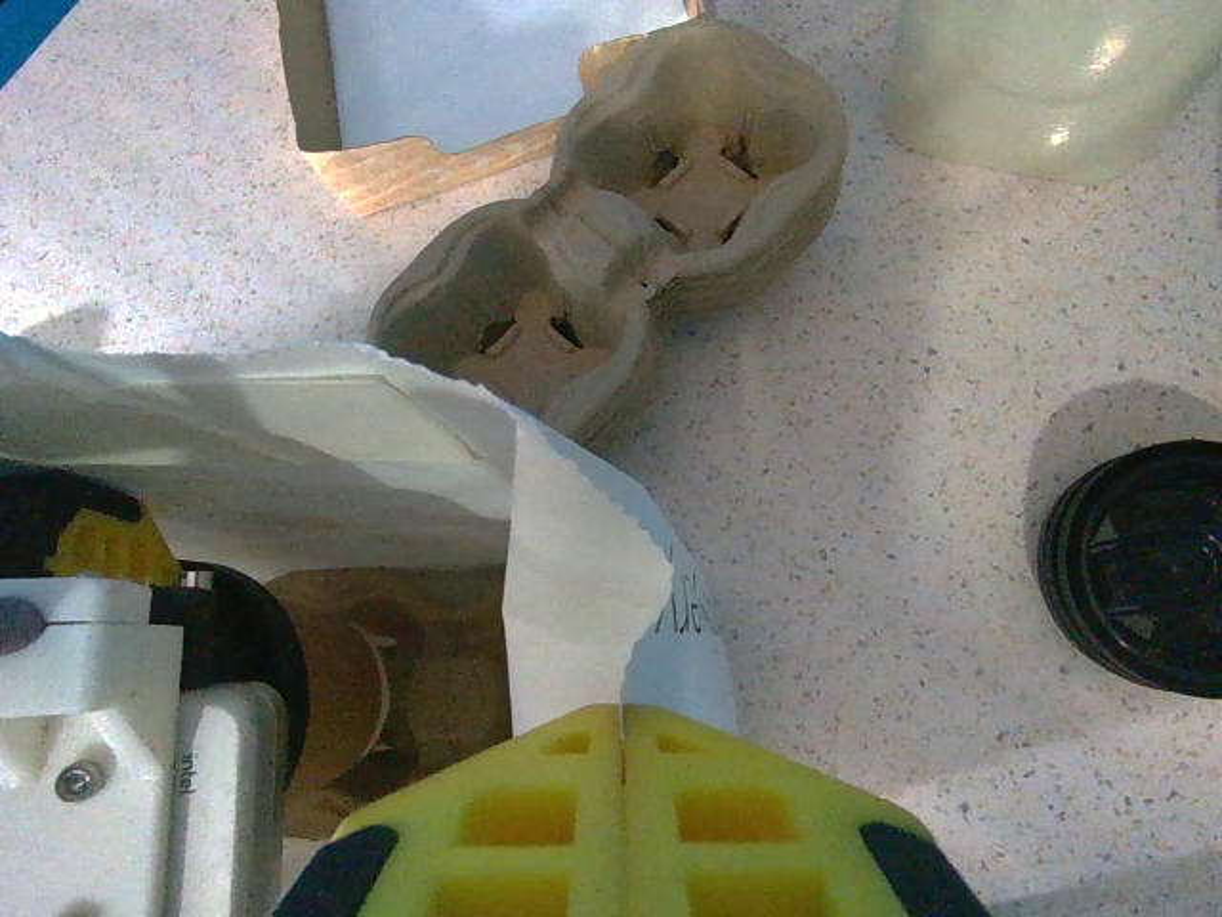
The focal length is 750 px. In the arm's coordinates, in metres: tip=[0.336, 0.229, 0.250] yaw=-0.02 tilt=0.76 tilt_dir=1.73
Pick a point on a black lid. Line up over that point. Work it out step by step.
Black lid: at (1131, 539)
Spot straight below the gripper: (716, 705)
Offset right in the picture: about 0.159 m
Offset up in the picture: about 0.059 m
Picture right, in the arm's axes = (cos(yaw), sin(yaw)) = (cos(-0.02), sin(-0.02)) = (1.000, -0.020)
Picture up, in the arm's axes = (-sin(yaw), cos(yaw)) = (0.020, 1.000)
Move = offset right * picture right + offset up * picture up = 0.159 * (1.000, -0.020) + 0.059 * (0.020, 1.000) = (0.160, 0.056) m
New position = tip + move = (0.336, 0.229) + (0.160, 0.056) = (0.496, 0.285) m
Length of the move = sqrt(0.160^2 + 0.056^2) = 0.170 m
Lined up before the move (within 0.02 m)? 0.170 >= 0.02, so no
